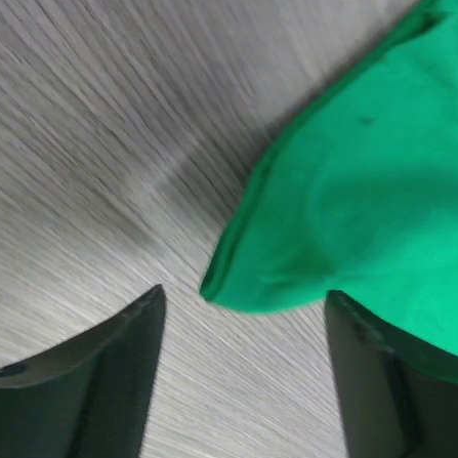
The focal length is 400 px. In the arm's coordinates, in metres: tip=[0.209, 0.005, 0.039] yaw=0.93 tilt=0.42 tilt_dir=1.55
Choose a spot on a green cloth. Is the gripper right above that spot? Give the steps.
Green cloth: at (421, 193)
Going straight down, the gripper lands at: (227, 254)
Offset right in the picture ≈ 0.094 m
Offset up in the picture ≈ 0.013 m
Picture right, in the arm's axes = (cos(yaw), sin(yaw)) = (cos(0.93), sin(0.93)) = (0.598, 0.802)
Picture up, in the arm's axes = (-sin(yaw), cos(yaw)) = (-0.802, 0.598)
Move = offset right × picture right + offset up × picture up = 0.094 × (0.598, 0.802) + 0.013 × (-0.802, 0.598) = (0.046, 0.083) m
New position = tip + move = (0.209, 0.005) + (0.046, 0.083) = (0.255, 0.088) m
Distance to move = √(0.046² + 0.083²) = 0.095 m
Lined up (within 0.02 m)? 0.095 ≥ 0.02, so no
